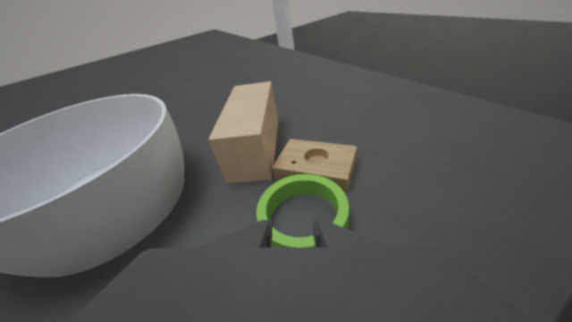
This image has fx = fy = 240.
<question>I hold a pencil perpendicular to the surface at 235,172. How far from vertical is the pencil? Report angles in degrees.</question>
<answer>90 deg</answer>
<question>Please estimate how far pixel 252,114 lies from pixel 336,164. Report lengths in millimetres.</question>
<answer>127 mm</answer>
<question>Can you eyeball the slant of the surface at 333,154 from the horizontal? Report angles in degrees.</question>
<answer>1 deg</answer>
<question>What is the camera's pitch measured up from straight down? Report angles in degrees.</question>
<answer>51 deg</answer>
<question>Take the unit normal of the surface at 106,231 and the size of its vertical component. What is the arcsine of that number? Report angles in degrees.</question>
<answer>10 deg</answer>
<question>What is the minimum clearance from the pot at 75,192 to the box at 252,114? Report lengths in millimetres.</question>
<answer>44 mm</answer>
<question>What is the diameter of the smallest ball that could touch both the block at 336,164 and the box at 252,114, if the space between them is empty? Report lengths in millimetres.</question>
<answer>4 mm</answer>
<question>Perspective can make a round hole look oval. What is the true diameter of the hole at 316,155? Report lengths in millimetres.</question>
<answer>32 mm</answer>
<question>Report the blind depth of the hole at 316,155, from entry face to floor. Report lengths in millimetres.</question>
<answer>13 mm</answer>
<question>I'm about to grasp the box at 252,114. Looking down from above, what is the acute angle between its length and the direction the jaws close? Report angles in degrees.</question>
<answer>89 deg</answer>
